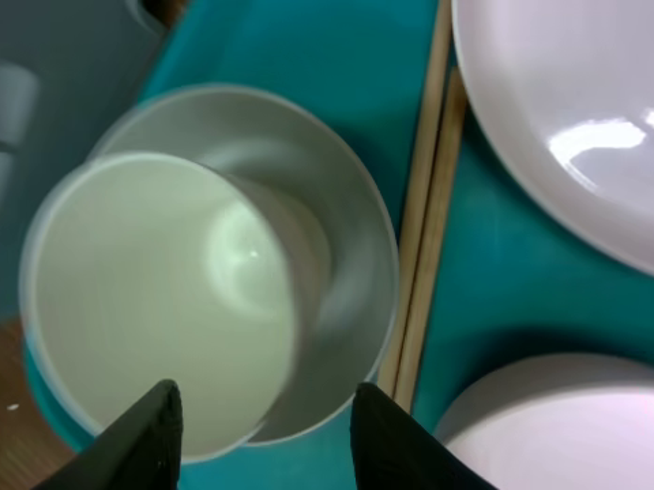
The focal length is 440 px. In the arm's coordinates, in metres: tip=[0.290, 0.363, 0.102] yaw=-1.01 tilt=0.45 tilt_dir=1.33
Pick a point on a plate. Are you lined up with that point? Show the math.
Plate: pixel (582, 67)
Spot straight below the gripper: (284, 376)
Gap right in the picture ≈ 0.082 m
Gap up in the picture ≈ 0.089 m
Picture right, in the arm's axes = (cos(yaw), sin(yaw)) = (cos(-1.01), sin(-1.01)) = (0.532, -0.847)
Picture up, in the arm's axes = (-sin(yaw), cos(yaw)) = (0.847, 0.532)
Move = gap right × picture right + gap up × picture up = 0.082 × (0.532, -0.847) + 0.089 × (0.847, 0.532) = (0.119, -0.022) m
Target = tip + move = (0.290, 0.363) + (0.119, -0.022) = (0.409, 0.341) m
Length of the move = √(0.119² + (-0.022)²) = 0.121 m
Lined up (within 0.02 m)? 0.121 ≥ 0.02, so no
